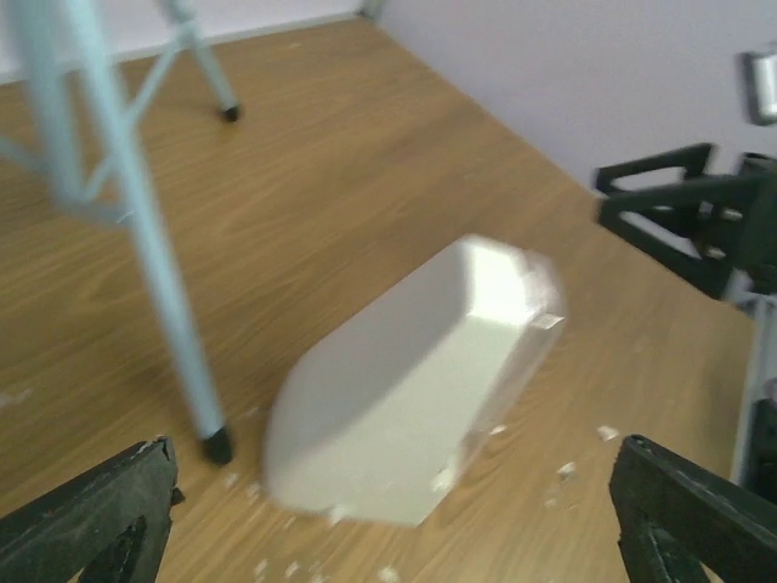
Distance from the claw tips to the small white metronome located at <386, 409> is estimated at 4.6 inches.
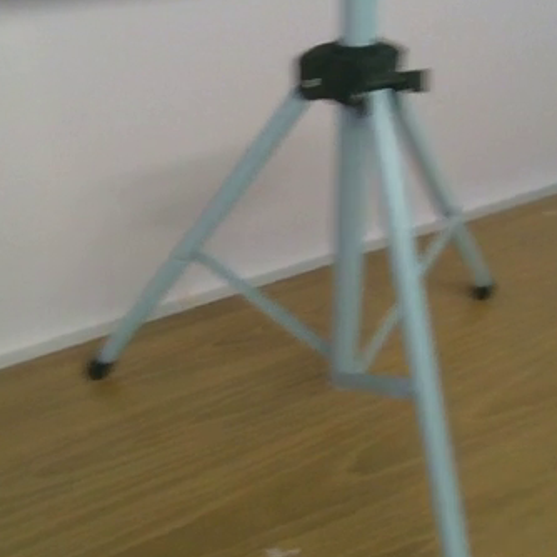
Distance from the claw tips to the music stand located at <354, 72> is estimated at 11.0 inches.
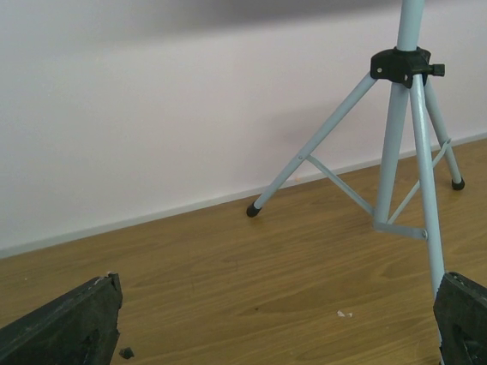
Distance from the claw tips to the music stand located at <403, 64> is estimated at 11.6 inches.
